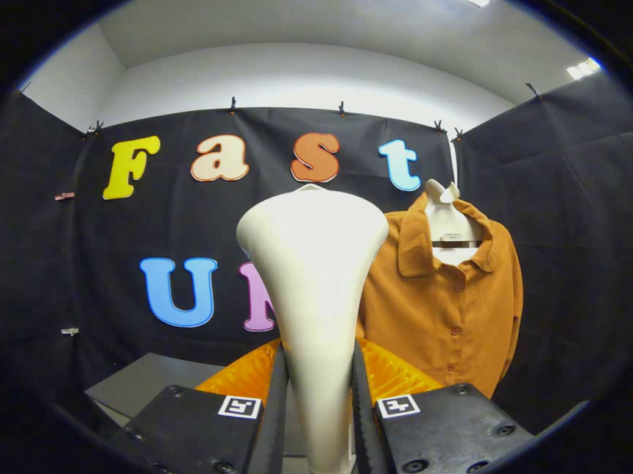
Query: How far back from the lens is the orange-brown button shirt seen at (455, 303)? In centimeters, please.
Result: 35.2
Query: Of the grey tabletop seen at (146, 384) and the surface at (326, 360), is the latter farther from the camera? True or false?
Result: False.
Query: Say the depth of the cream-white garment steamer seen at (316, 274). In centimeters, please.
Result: 11.8
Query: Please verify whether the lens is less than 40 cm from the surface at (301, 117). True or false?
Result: False.
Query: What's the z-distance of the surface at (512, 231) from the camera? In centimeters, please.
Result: 77.9
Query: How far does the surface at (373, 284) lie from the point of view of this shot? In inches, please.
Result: 14.3
